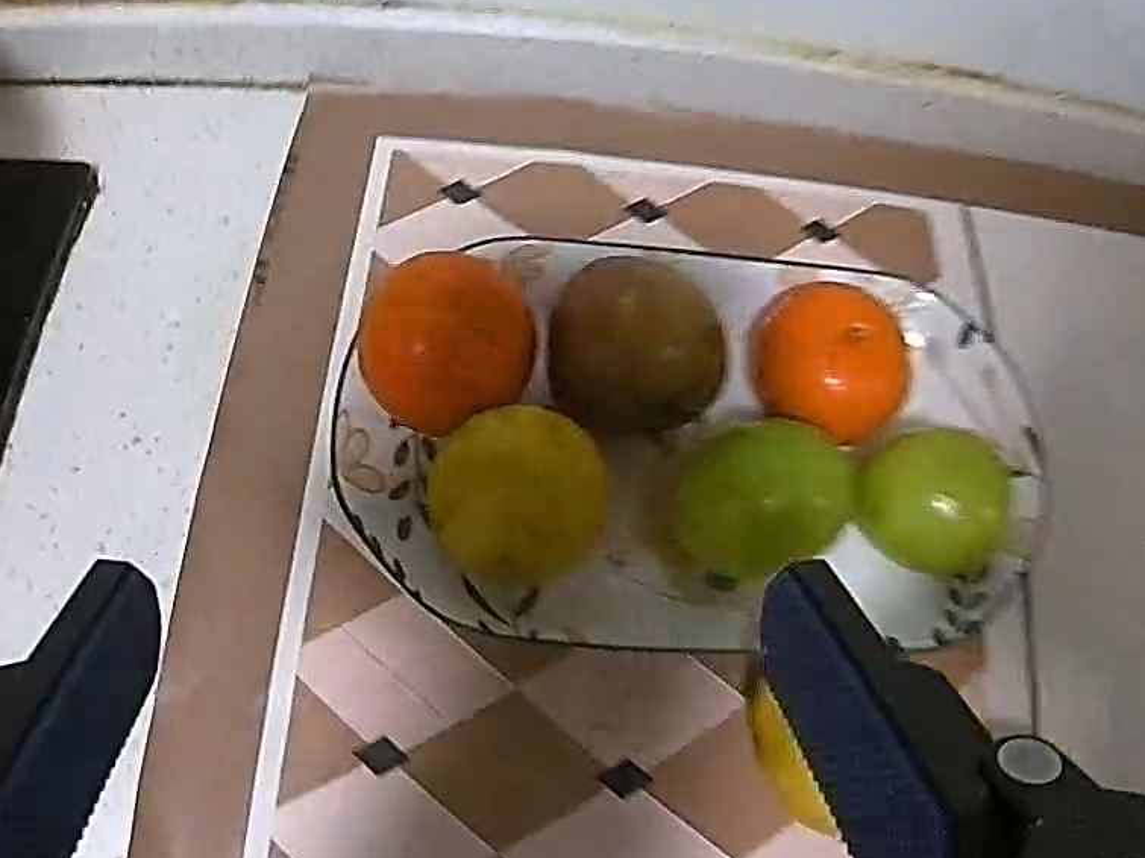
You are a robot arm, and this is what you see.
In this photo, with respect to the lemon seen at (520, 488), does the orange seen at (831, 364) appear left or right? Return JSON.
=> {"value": "right"}
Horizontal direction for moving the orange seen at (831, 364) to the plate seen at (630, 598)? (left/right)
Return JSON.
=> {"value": "left"}
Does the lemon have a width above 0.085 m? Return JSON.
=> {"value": false}
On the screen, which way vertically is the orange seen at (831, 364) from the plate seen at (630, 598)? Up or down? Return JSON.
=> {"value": "up"}
